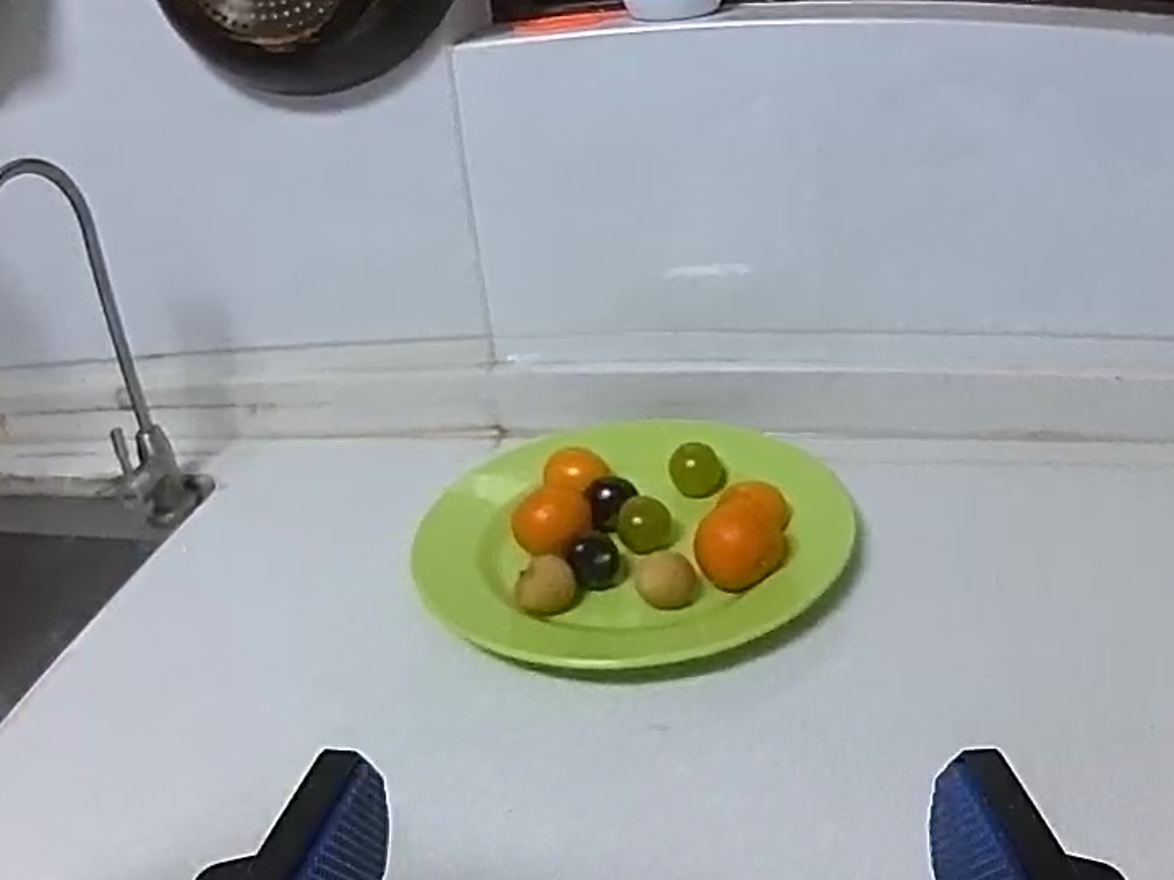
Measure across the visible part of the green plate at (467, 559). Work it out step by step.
True size ≈ 21.5 cm
Edge pixels: (413, 561), (856, 530)
Apparent size = √((856 − 413)² + (561 − 530)²) = 444 px
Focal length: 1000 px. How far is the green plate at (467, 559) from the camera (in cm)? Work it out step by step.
Depth = focal length × true size ÷ apparent size = 1000 × 21.5 ÷ 444 = 48.4 cm
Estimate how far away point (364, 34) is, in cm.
49.7
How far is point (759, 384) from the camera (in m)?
0.588
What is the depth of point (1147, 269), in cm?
52.0
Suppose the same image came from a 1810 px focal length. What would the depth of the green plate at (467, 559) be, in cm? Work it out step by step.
Depth = focal length × true size ÷ apparent size = 1810 × 21.5 ÷ 444 = 87.6 cm
